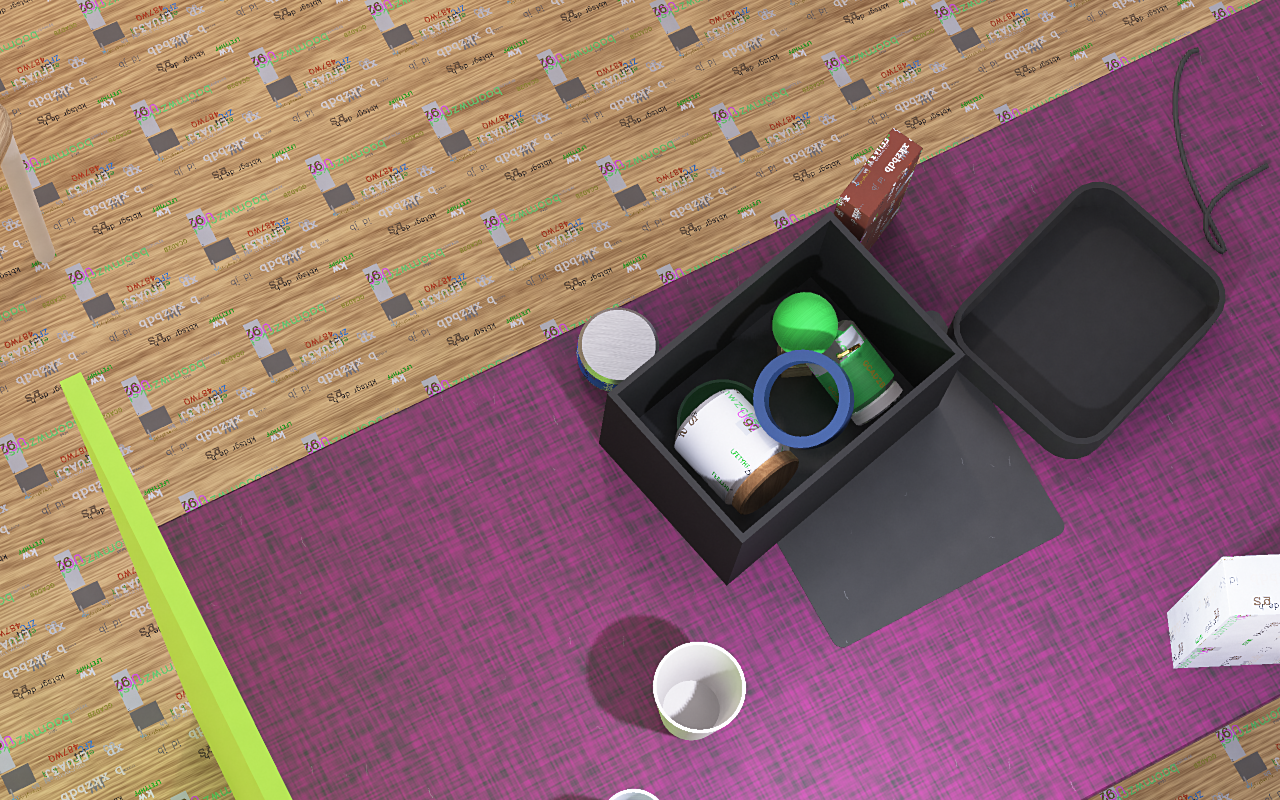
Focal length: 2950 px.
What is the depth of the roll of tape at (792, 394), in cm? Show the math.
Physical size ≈ 10.2 cm
Edges: (758, 377), (848, 422)
Size in the image = √((848 − 758)² + (422 − 377)²) = 101 px
Distance = focal length × physical size / size in the image = 2950 × 10.2 / 101 = 297.9 cm
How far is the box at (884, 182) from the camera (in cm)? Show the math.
Physical size ≈ 11.0 cm
Edges: (849, 229), (915, 143)
Size in the image = √((915 − 849)² + (229 − 143)²) = 108 px
Distance = focal length × physical size / size in the image = 2950 × 11.0 / 108 = 300.5 cm
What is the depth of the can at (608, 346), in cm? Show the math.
Physical size ≈ 8.6 cm
Edges: (581, 369), (644, 318)
Size in the image = √((644 − 581)² + (369 − 318)²) = 81 px
Distance = focal length × physical size / size in the image = 2950 × 8.6 / 81 = 313.2 cm
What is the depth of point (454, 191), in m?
4.116
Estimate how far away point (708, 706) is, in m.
2.985
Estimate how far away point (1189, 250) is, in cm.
311.4
